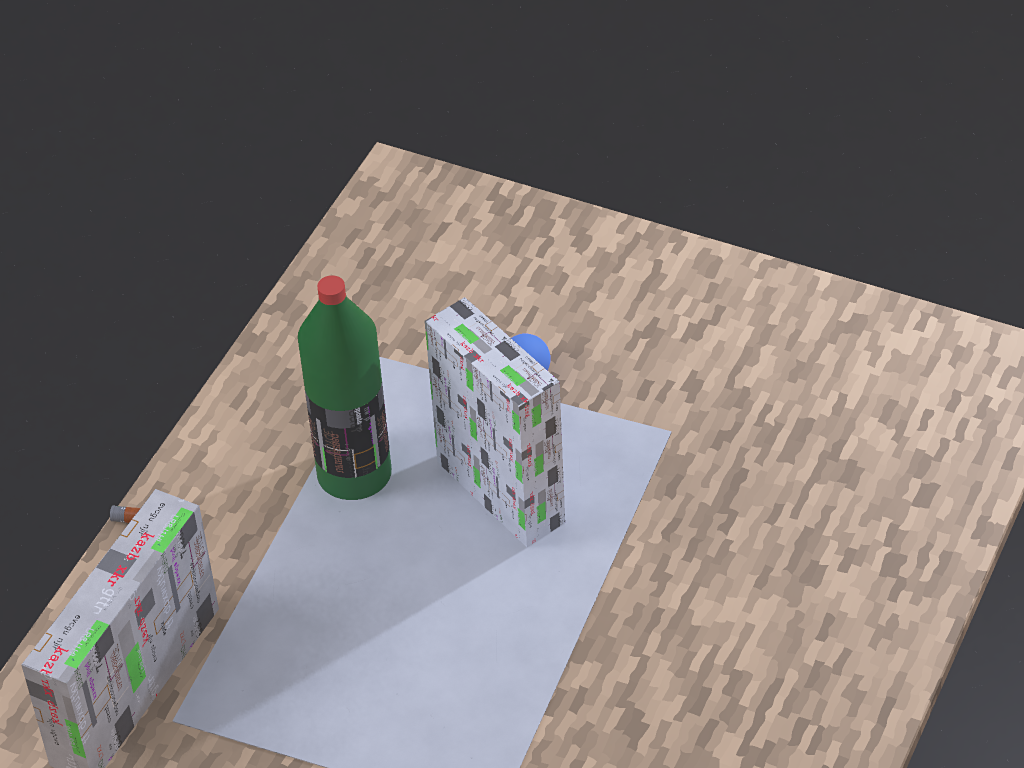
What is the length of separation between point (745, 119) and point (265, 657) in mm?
1988

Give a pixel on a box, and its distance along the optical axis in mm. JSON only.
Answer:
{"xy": [122, 634], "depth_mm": 2947}

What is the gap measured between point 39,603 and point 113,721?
3.928ft

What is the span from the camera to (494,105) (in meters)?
4.86

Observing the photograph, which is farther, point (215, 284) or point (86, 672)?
point (215, 284)

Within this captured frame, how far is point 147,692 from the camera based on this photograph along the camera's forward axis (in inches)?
120.04

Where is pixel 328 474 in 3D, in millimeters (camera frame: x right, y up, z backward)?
(-211, -104, -3229)

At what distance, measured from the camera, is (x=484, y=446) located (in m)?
3.15

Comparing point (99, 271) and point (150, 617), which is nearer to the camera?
point (150, 617)

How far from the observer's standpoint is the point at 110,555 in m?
2.98

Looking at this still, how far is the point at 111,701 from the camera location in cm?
297.4

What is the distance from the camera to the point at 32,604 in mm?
4158

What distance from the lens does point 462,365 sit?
3082 mm

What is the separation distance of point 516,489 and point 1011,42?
2.11 meters

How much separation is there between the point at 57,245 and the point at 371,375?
1.68 metres

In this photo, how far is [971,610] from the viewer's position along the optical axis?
10.207ft

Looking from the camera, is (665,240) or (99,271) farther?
(99,271)

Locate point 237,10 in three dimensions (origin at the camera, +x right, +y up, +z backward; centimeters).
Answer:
(-49.6, 67.4, -506.2)
